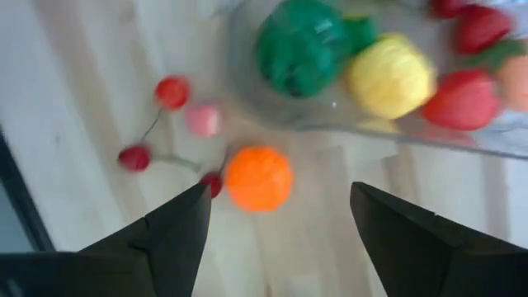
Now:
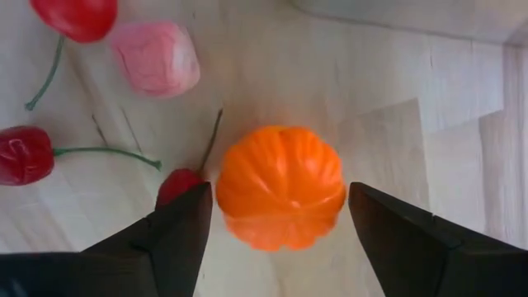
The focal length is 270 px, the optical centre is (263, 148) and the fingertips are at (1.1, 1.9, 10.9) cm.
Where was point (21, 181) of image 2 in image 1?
[134, 171]
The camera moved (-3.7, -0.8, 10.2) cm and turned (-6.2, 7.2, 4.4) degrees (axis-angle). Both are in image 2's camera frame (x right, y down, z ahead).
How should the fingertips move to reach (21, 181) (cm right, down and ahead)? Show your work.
Match in image 1: (134, 171)
Lens distortion: small
With the camera's turn undone = (134, 171) rotated by (6.2, -7.2, -4.4) degrees = (92, 154)
Parallax in x = 92 - 21 = 71 px
Pixels from centre = 92 - 263 = -171 px
Depth = (focal length * move right - pixels from centre * move ahead) / parallax = (270 * (-3.7) - (-171) * 10.2) / 71 = (-999 - (-1744.2)) / 71 = 745.2 / 71 = 10.5 cm
Right of the camera: about -9.6 cm
Down from the camera: about 1.3 cm
From the fingertips = (right, down, depth) - fingertips = (-9.6, 1.3, 10.5) - (1.1, 1.9, 10.9) = (-10.7, -0.6, -0.4) cm
Between the fingers? no
